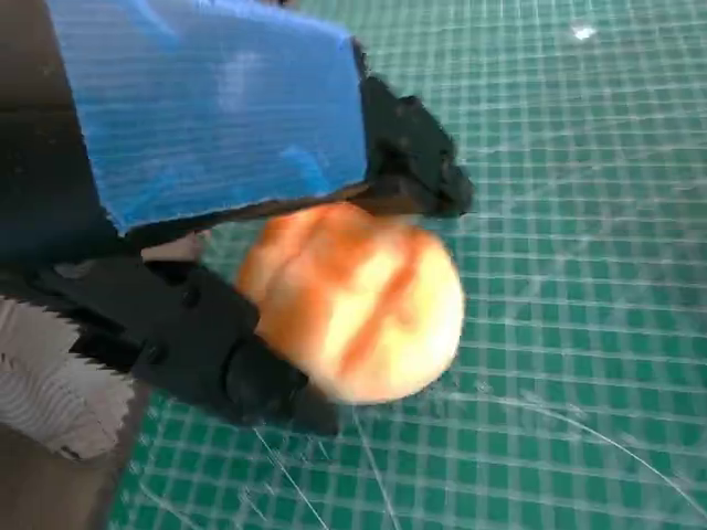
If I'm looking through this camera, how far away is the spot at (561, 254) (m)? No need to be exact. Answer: The camera is 0.17 m from the spot at (561, 254).
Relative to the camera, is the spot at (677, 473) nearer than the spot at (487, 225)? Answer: Yes.
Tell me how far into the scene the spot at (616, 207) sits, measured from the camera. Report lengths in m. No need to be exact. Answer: It's 0.18 m away.
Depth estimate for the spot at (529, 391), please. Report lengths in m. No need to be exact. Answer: About 0.15 m from the camera.
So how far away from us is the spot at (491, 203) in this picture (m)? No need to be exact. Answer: It's 0.19 m away.
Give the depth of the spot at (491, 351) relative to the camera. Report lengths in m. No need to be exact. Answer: The camera is 0.16 m from the spot at (491, 351).
